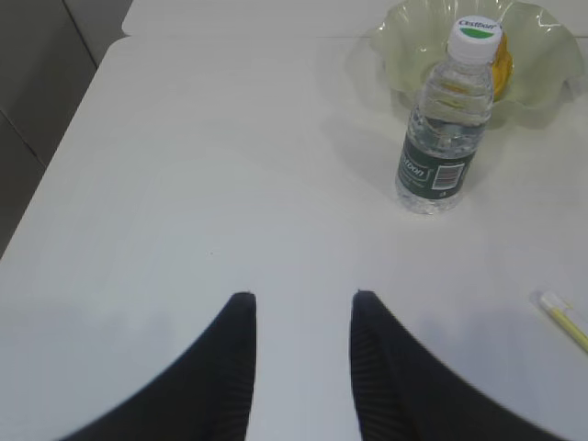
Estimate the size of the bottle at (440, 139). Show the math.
Real size ≈ 17.3 cm
Edge pixels: (415, 211), (485, 17)
Size in pixels = √((485 − 415)² + (211 − 17)²) = 206 px
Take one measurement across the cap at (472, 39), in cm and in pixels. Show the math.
Real size ≈ 3.0 cm
Edge pixels: (451, 32), (497, 47)
Size in pixels = √((497 − 451)² + (47 − 32)²) = 48 px
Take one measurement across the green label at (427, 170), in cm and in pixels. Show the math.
Real size ≈ 5.4 cm
Edge pixels: (399, 163), (463, 179)
Size in pixels = √((463 − 399)² + (179 − 163)²) = 66 px
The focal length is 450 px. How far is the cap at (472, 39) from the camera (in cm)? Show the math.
Depth = focal length × real size ÷ size in pixels = 450 × 3.0 ÷ 48 = 28.1 cm
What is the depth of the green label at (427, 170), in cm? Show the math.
Depth = focal length × real size ÷ size in pixels = 450 × 5.4 ÷ 66 = 36.8 cm
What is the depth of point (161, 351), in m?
0.35
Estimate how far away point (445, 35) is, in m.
0.55
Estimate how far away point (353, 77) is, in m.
0.54
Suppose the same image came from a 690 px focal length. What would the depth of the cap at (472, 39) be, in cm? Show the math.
Depth = focal length × real size ÷ size in pixels = 690 × 3.0 ÷ 48 = 43.1 cm
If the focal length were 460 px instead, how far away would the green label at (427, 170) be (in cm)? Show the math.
Depth = focal length × real size ÷ size in pixels = 460 × 5.4 ÷ 66 = 37.6 cm
